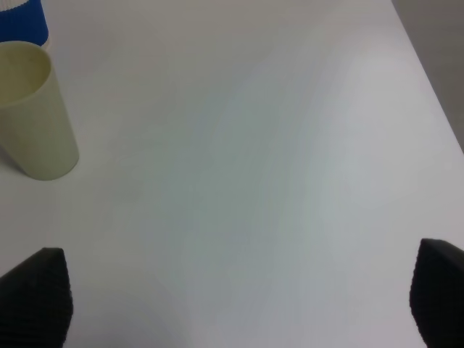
Prompt: Where should a robot be, right or left of the blue cup near (x=22, y=17), to push it away from the side edge of the picture it's nearest?
[A] left
[B] right
Response: A

Prompt: If the pale green cup near (x=32, y=109) were removed, would the number of items to the right of the gripper, from the camera's view, go down?
[A] yes
[B] no
Response: B

Prompt: Trimming the image upward from its lower edge, which of the blue cup near (x=22, y=17) or the pale green cup near (x=32, y=109) is the last to be trimmed off?
[A] the pale green cup
[B] the blue cup
Response: B

